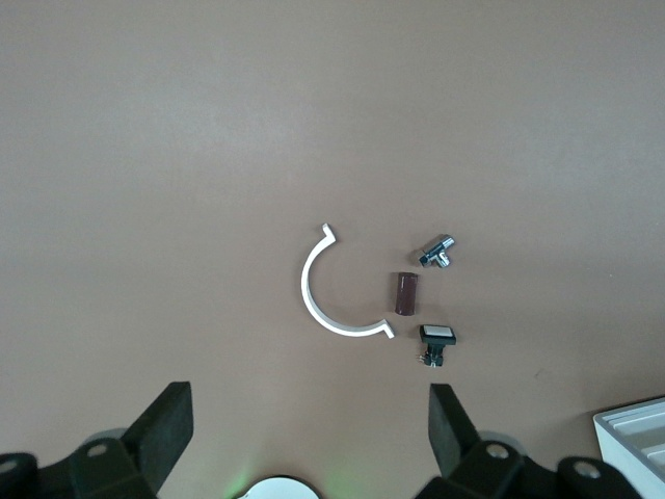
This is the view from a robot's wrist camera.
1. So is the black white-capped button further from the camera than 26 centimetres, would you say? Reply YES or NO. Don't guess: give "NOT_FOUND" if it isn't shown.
YES.
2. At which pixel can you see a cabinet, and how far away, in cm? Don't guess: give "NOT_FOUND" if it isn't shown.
NOT_FOUND
